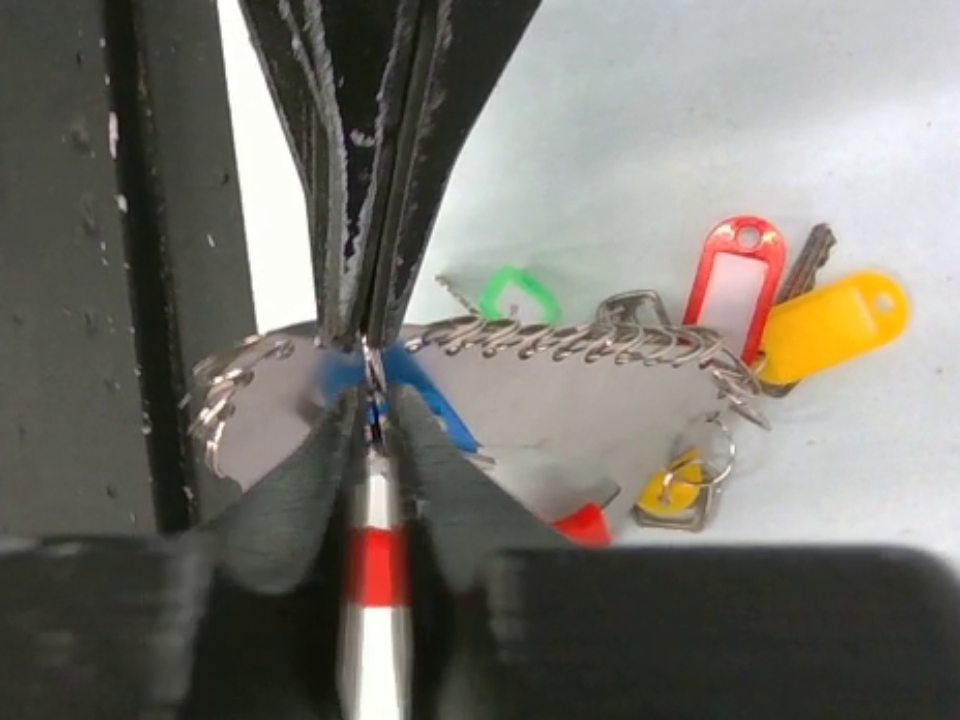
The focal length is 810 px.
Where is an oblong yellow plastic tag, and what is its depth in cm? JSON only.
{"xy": [851, 317], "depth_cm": 23.2}
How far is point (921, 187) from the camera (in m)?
0.23
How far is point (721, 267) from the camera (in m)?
0.24
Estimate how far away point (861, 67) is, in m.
0.24
